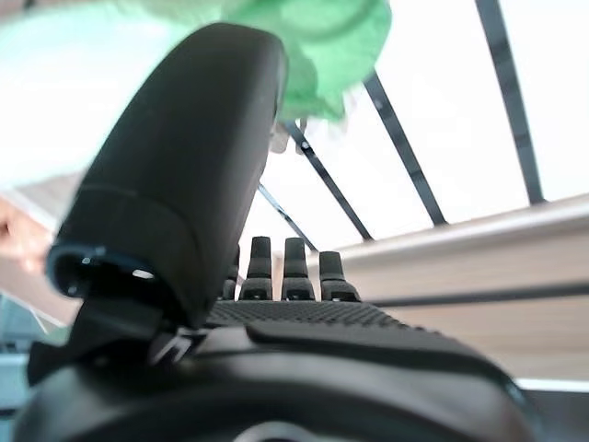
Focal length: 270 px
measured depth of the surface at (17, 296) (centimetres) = 50
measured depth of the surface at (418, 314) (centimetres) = 26
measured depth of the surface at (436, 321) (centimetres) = 25
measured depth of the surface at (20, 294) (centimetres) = 50
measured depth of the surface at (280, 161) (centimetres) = 27
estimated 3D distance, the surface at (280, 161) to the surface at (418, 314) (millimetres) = 194
